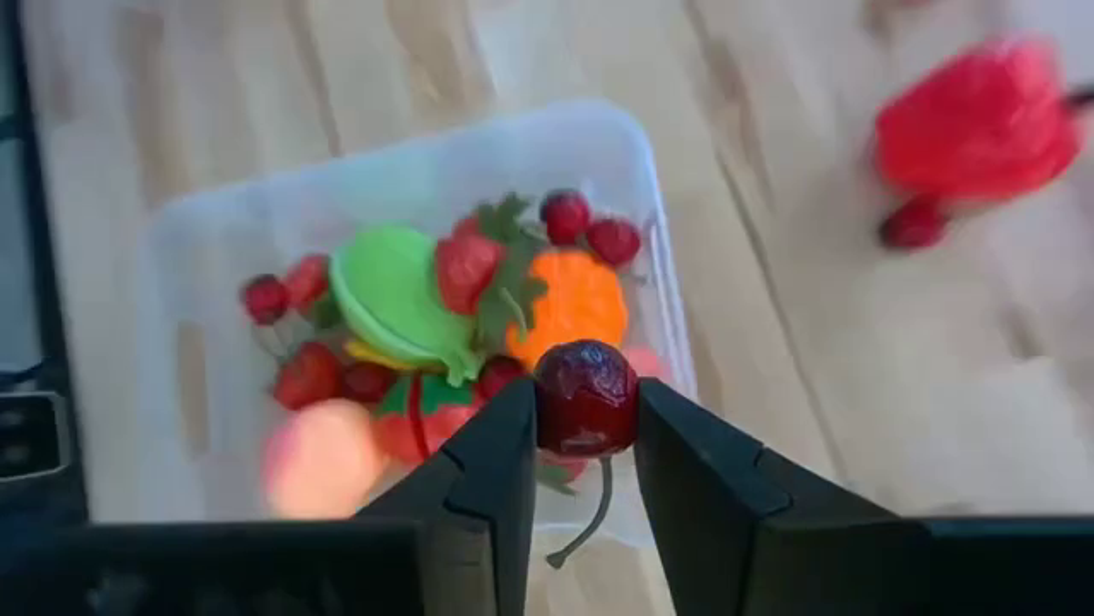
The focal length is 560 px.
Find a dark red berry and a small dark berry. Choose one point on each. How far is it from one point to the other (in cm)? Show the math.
Dark red berry: pixel (585, 394), depth ≈ 10.2 cm
Small dark berry: pixel (915, 225), depth ≈ 21.6 cm
Offset across the image ≈ 14.5 cm
Depth offset = 21.6 - 10.2 = 11.4 cm
Total distance = √(offset across the image² + depth offset²) = √(14.5² + 11.4²) = 18.4 cm
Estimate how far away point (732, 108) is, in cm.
25.1
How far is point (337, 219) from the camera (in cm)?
28.7
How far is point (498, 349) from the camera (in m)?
0.220
